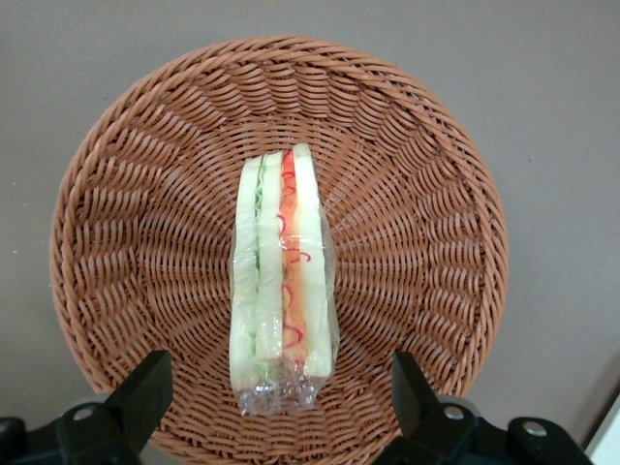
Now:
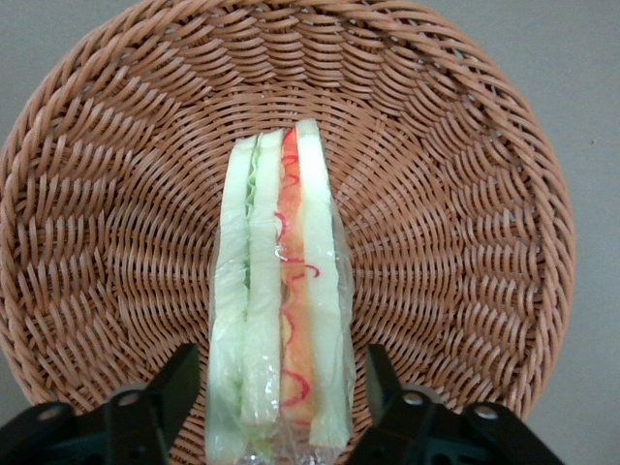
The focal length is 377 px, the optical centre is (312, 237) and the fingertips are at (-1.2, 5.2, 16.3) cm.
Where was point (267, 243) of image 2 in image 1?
[272, 237]
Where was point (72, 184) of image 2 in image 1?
[116, 194]
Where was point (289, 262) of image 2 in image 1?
[288, 250]
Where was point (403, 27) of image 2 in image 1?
[372, 77]
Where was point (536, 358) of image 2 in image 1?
[481, 329]
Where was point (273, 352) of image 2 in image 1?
[278, 309]
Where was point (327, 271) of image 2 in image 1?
[317, 257]
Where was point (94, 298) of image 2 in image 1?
[128, 287]
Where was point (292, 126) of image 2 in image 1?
[289, 148]
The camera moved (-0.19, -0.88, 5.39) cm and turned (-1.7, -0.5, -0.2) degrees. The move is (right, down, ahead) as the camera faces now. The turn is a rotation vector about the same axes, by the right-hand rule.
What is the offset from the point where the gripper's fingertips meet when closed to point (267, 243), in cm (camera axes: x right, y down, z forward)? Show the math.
Match in image 1: (272, 237)
Lens distortion: small
Corrected for the turn = (272, 237) rotated by (1.7, 0.5, 0.2) degrees = (275, 226)
Shift in y = 226 - 243 = -17 px
Pixels from centre = 226 - 237 = -11 px
Depth = (focal length * move down - pixels from centre * move ahead) / shift = (377 * (-0.88) - (-11) * 5.39) / (-17) = (-331.76 - (-59.29)) / (-17) = -272.47 / (-17) = 16.0 cm
Right of the camera = (x - centre x) * depth / focal length = (267 - 312) * 16.0 / 377 = -1.9 cm
Down from the camera = (y - centre y) * depth / focal length = (243 - 237) * 16.0 / 377 = 0.3 cm
Offset = (right, down, depth) - fingertips = (-1.9, 0.3, 16.0) - (-1.2, 5.2, 16.3) = (-0.7, -4.9, -0.3) cm
Is that point where the fingertips would close? no
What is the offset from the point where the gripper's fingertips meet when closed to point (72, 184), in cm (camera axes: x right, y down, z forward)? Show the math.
Match in image 1: (116, 194)
Lens distortion: small
Corrected for the turn = (116, 194) rotated by (1.7, 0.5, 0.2) degrees = (120, 182)
Shift in x = 120 - 72 = 48 px
Pixels from centre = 120 - 312 = -192 px
Depth = (focal length * move right - pixels from centre * move ahead) / shift = (377 * (-0.19) - (-192) * 5.39) / 48 = (-71.63 - (-1034.88)) / 48 = 963.25 / 48 = 20.1 cm
Right of the camera: about -13.0 cm
Down from the camera: about -2.8 cm
Offset = (right, down, depth) - fingertips = (-13.0, -2.8, 20.1) - (-1.2, 5.2, 16.3) = (-11.8, -8.0, 3.8) cm
Is that point where the fingertips would close? no
